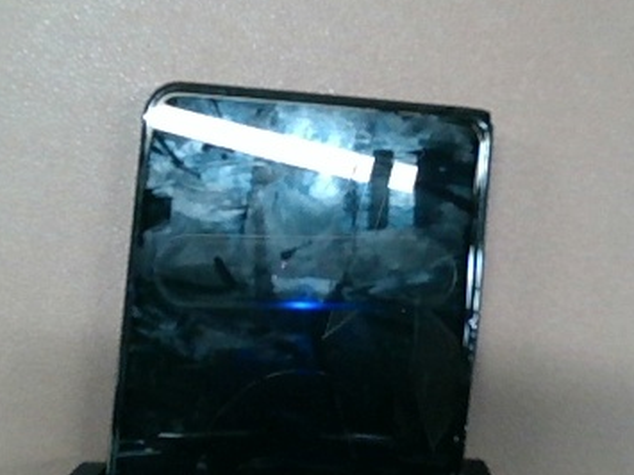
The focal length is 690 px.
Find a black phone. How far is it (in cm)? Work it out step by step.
Location: (300, 329)
Edges: (119, 368), (466, 401)
Size in the image = √((466 − 119)² + (401 − 368)²) = 349 px
Actual size ≈ 7.2 cm
Depth = focal length × actual size / size in the image = 690 × 7.2 / 349 = 14.2 cm
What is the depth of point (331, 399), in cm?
14.3
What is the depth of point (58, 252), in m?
0.151
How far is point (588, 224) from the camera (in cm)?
15.5
